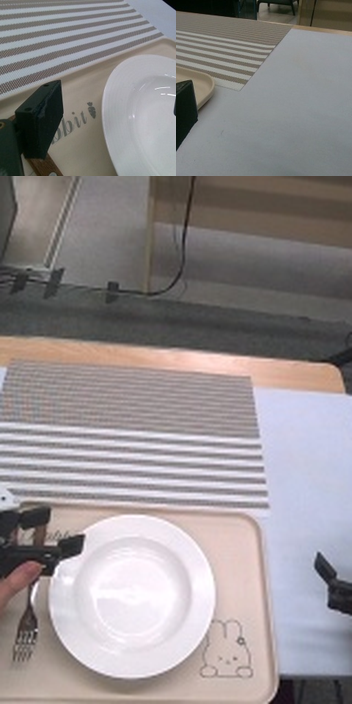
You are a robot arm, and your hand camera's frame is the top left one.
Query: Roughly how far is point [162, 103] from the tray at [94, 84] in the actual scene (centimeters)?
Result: Approx. 10.0 centimeters.
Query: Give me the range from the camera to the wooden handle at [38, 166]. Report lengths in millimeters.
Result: Approx. 127 millimeters.
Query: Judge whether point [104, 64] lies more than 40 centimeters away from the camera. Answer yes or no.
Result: No.
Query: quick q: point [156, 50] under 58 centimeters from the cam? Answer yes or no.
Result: Yes.
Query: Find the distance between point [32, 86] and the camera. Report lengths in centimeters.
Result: Approx. 16.5 centimeters.
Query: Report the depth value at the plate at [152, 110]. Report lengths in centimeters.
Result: Approx. 20.2 centimeters.
